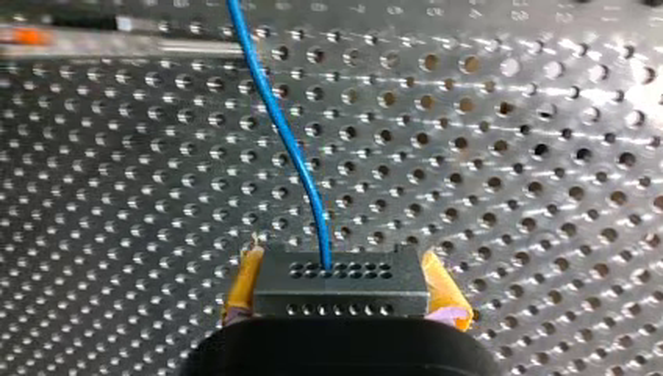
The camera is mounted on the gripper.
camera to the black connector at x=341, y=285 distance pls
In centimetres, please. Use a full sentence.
The black connector at x=341, y=285 lies at roughly 10.8 centimetres from the camera.

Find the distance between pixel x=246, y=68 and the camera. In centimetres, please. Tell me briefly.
Pixel x=246, y=68 has a depth from the camera of 26.5 centimetres.

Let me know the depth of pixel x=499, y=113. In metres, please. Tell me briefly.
The distance between the lens and pixel x=499, y=113 is 0.242 metres.

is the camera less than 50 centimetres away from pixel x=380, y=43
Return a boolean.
True

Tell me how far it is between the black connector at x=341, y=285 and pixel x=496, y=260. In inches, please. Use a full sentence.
In the real scene, the black connector at x=341, y=285 and pixel x=496, y=260 are separated by 7.1 inches, point to point.

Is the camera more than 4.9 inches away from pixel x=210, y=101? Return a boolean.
True

